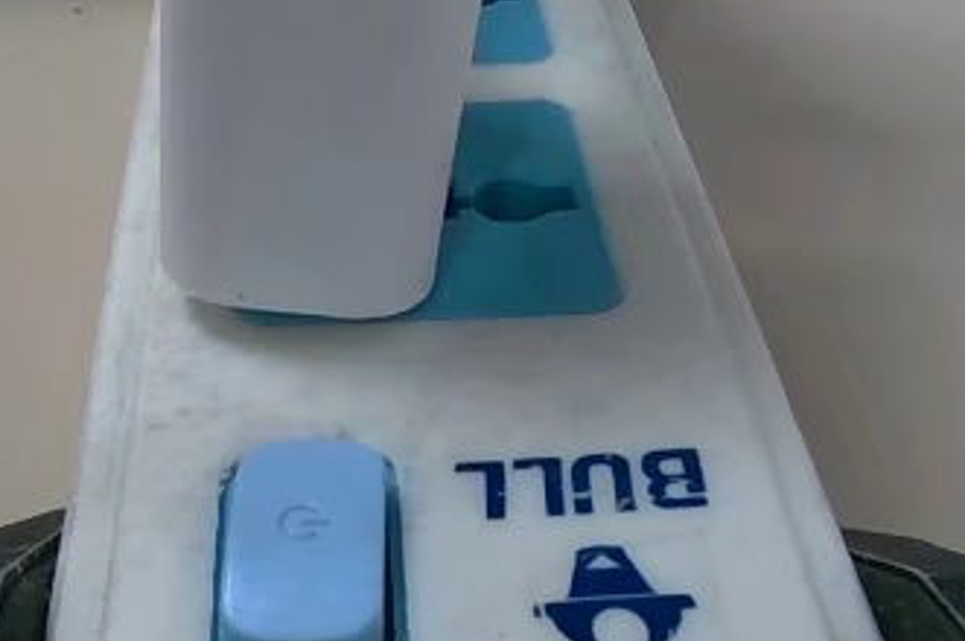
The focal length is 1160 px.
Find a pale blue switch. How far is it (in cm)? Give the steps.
Position in the image: (304, 581)
Opposite edges: (220, 559), (386, 559)
Size in pixels = 386 - 220 = 166 px
Physical size ≈ 1.1 cm
Distance from the camera = focal length · physical size / size in pixels = 1160 · 1.1 / 166 = 7.7 cm
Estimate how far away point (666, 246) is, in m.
0.097
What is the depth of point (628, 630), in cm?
7.3
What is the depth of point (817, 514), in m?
0.078
